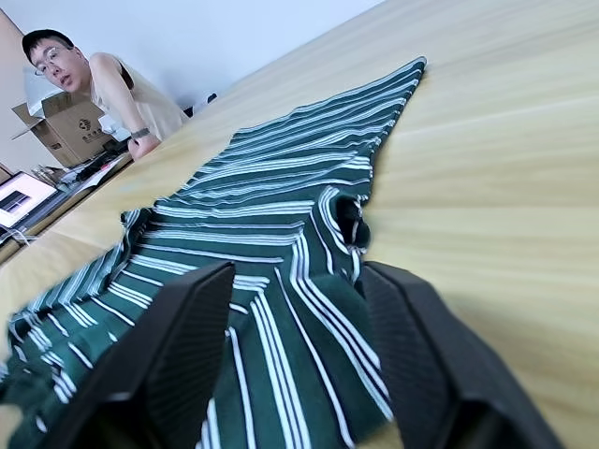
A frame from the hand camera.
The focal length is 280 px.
**Depth check: which is nearer the camera, the spot at pixel (194, 197) or the spot at pixel (172, 387)?**
spot at pixel (172, 387)

**Of the spot at pixel (146, 221) and the spot at pixel (123, 199), which one is farther from the camera?**
spot at pixel (123, 199)

**Could you estimate how far the spot at pixel (212, 273) is from the camera? Answer in cm. Number only.**
8.6

**What distance separates the spot at pixel (360, 110) from the camera? Answer in cm. Number only.**
29.0

